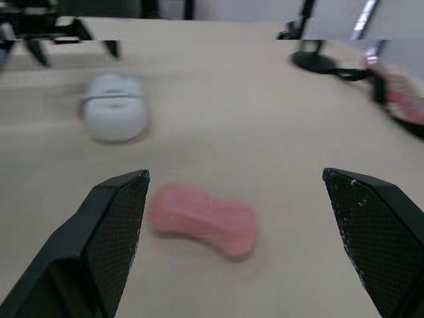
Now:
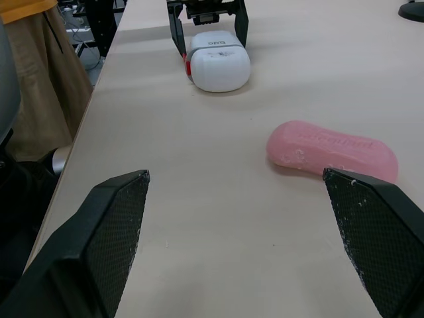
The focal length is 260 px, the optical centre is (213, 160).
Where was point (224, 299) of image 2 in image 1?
out of view
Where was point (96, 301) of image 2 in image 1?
on the gripper
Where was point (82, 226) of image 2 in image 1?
on the gripper
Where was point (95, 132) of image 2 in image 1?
out of view
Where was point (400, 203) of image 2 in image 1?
on the gripper
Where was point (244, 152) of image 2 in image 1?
hidden
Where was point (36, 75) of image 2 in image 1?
out of view
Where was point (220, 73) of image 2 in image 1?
[111, 126]
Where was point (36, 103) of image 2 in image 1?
out of view
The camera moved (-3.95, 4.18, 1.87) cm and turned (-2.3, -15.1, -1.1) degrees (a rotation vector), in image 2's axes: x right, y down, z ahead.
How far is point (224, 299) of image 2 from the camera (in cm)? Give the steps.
Match in image 1: out of view, so can't triangulate
Estimated depth ~ 12.3 cm
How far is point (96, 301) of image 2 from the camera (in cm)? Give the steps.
Match in image 1: it moves with the camera, so can't triangulate
Estimated depth ~ 6.1 cm
